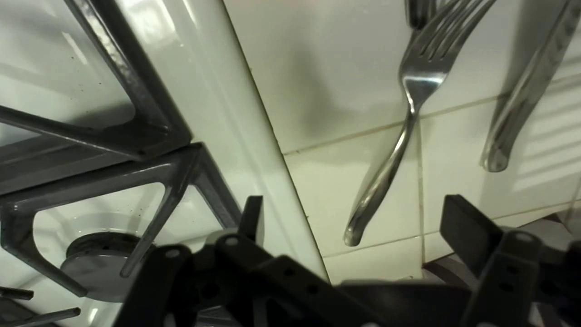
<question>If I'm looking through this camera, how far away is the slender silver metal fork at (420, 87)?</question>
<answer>17.6 centimetres</answer>
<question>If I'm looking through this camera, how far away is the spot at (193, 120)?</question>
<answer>18.6 centimetres</answer>
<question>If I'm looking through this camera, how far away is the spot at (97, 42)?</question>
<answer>15.4 centimetres</answer>
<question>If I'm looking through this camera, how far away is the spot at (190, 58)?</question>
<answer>16.2 centimetres</answer>
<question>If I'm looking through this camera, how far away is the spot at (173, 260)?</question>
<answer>10.3 centimetres</answer>
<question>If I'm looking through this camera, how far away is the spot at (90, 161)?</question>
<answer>19.3 centimetres</answer>
